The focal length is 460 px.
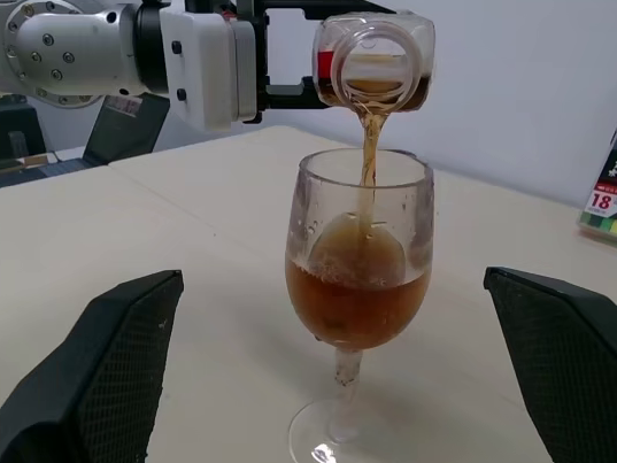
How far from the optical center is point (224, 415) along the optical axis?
297 millimetres

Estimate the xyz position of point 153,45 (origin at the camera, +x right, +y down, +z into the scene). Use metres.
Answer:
(-0.082, -0.099, 0.238)

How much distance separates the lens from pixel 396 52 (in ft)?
0.637

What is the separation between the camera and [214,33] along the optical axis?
0.197 metres

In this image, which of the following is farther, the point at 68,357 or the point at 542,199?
the point at 542,199

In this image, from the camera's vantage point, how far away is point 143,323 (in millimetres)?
78

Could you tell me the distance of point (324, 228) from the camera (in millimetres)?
204

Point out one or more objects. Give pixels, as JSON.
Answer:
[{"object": "clear wine glass", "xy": [361, 241]}]

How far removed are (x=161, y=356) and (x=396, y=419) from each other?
25.2cm

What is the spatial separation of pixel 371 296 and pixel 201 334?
0.679 ft

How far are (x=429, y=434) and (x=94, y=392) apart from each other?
0.274 m

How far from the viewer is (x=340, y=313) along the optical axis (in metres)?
0.212

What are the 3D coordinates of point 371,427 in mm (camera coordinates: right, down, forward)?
(41, 127, 291)

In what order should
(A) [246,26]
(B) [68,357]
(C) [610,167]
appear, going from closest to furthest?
(B) [68,357], (A) [246,26], (C) [610,167]

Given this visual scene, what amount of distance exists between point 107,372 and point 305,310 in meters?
0.165

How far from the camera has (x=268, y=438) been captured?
0.924ft

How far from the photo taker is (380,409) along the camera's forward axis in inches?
12.02

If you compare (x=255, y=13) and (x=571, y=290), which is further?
(x=255, y=13)
